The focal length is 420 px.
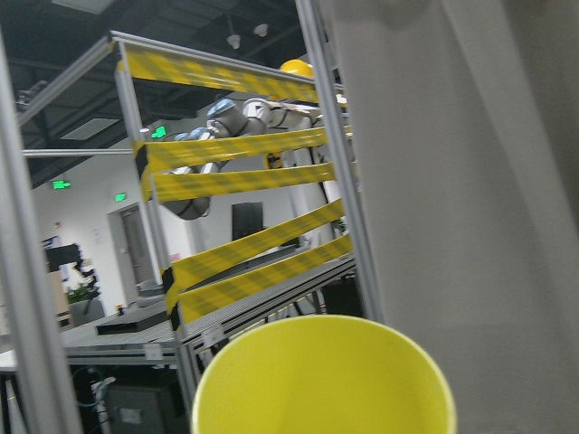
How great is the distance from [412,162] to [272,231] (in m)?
1.005

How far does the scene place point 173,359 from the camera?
1.250 m

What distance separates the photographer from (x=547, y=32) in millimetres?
609

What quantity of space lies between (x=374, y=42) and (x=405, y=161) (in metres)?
0.225

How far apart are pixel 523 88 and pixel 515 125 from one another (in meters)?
0.055

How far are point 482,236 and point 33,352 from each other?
0.654m

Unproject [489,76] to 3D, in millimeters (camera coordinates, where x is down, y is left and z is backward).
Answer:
(-211, -296, -620)

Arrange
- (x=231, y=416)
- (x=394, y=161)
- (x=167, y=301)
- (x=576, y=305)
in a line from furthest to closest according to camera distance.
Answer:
(x=167, y=301)
(x=394, y=161)
(x=576, y=305)
(x=231, y=416)

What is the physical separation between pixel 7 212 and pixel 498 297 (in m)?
0.699

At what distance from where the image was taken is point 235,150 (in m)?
1.606

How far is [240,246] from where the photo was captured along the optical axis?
154.8 cm

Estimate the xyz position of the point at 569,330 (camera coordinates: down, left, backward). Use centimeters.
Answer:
(16.3, -40.8, -60.9)

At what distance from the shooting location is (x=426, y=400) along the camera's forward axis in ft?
0.439

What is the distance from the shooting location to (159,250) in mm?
1245

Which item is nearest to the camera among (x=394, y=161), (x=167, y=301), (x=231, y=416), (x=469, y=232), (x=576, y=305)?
(x=231, y=416)

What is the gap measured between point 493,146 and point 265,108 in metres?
1.437

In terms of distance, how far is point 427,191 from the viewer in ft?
2.489

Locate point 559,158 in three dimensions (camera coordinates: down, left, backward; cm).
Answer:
(-8.8, -39.5, -61.3)

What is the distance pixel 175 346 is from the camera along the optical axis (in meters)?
1.236

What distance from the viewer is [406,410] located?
0.473ft

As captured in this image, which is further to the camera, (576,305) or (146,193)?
(146,193)

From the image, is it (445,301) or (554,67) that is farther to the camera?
(445,301)

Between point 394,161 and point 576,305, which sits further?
point 394,161
